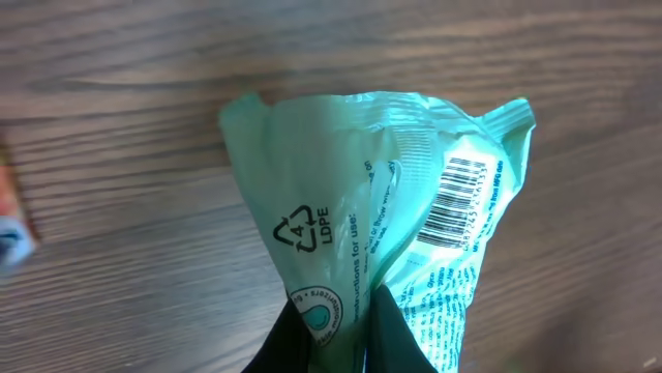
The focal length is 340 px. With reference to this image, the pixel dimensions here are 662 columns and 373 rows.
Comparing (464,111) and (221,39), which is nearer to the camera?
(221,39)

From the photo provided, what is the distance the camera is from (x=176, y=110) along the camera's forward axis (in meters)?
0.157

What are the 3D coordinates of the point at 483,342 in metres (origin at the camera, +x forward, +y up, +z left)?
(0.273, -0.126, -0.124)

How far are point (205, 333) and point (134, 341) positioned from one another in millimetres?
39

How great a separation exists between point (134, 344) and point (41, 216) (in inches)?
3.56

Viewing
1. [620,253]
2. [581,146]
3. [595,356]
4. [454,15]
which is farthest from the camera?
[595,356]

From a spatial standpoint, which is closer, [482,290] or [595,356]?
[482,290]

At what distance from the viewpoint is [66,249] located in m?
0.168

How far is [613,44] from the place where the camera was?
199 millimetres

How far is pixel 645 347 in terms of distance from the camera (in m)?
0.333

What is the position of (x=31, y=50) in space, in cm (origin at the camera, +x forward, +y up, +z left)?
(13.6, 5.6, 12.2)

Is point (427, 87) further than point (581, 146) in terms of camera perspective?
No

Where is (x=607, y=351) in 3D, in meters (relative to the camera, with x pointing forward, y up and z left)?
(0.320, -0.158, -0.265)

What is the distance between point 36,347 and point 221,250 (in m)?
0.113

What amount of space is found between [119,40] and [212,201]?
0.271 feet

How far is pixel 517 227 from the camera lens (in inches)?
9.24

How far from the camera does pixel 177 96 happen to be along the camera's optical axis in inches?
6.09

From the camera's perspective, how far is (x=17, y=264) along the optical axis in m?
0.165

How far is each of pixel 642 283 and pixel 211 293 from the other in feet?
1.180

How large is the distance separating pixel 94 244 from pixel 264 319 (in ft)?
0.342

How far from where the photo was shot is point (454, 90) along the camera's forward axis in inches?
7.33

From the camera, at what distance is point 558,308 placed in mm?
279

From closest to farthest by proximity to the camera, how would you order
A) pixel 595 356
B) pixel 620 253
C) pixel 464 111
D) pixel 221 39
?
pixel 221 39 → pixel 464 111 → pixel 620 253 → pixel 595 356
